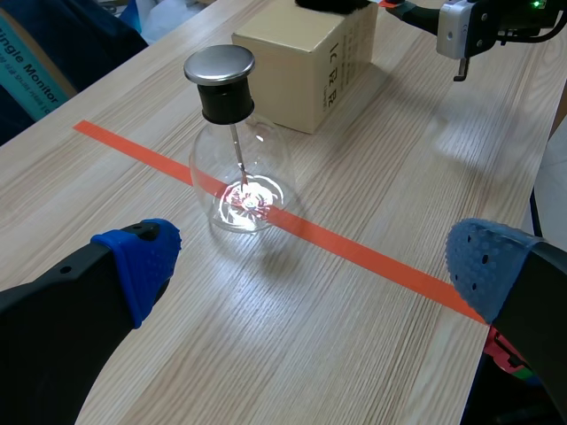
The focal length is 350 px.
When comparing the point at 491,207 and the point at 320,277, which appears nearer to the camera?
the point at 320,277

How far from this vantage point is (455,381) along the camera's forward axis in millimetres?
247

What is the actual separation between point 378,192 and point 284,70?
159mm

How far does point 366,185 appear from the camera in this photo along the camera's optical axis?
14.12 inches

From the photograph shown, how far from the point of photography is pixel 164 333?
0.943 ft

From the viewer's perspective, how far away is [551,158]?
4.134 feet

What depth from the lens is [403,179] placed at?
359 mm

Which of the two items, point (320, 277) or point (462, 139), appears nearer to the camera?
point (320, 277)

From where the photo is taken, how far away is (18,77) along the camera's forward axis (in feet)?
1.660

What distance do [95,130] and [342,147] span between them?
32.5 centimetres

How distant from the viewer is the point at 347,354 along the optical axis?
0.264m

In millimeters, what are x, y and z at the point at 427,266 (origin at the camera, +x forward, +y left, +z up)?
(299, -121, -41)

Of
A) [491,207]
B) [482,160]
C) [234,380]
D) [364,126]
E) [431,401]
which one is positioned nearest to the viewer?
[431,401]

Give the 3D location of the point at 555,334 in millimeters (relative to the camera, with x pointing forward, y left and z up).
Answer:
(74, -57, -25)

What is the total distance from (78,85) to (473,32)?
55.2cm

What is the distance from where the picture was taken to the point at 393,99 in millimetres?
436

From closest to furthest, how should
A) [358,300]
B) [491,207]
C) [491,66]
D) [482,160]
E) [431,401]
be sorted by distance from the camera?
[431,401], [358,300], [491,207], [482,160], [491,66]

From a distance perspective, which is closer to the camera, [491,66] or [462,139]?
[462,139]

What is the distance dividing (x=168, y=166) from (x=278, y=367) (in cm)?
25.8

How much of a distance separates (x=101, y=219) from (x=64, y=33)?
1.140 ft

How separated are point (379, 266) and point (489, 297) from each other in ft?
0.709

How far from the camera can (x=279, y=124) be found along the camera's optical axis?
0.428 m

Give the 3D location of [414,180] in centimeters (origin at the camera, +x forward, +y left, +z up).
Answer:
(35.6, -13.1, 4.1)
